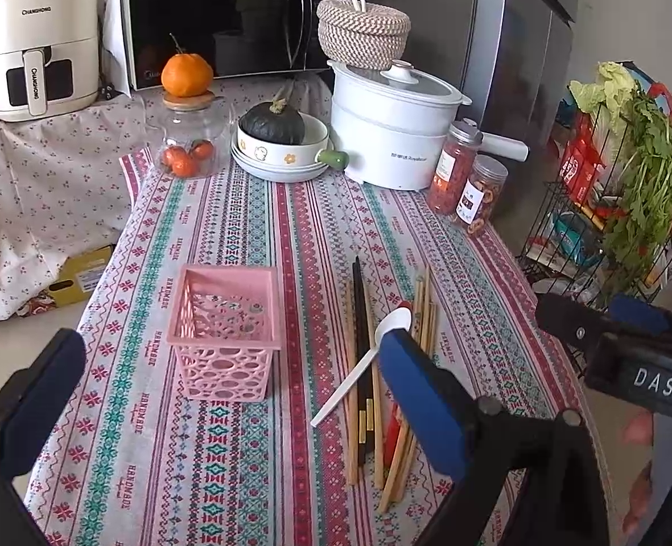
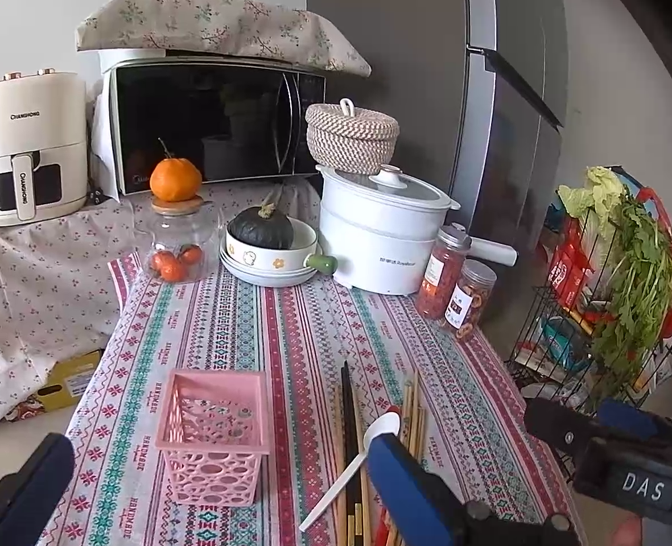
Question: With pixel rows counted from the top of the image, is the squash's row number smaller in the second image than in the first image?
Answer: No

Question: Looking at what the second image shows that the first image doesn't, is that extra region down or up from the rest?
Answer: Up

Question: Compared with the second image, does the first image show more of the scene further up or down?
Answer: Down

